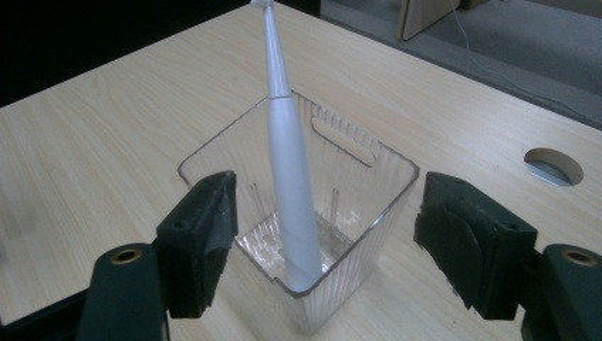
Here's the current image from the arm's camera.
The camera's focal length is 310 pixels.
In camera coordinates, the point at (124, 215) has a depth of 0.29 metres.
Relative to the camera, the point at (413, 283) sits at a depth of 0.24 metres.
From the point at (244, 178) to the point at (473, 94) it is 0.31 metres.
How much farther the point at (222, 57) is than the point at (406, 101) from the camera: 0.09 metres.
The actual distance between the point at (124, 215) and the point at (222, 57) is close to 0.28 metres.
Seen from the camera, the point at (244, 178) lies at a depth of 0.23 metres.
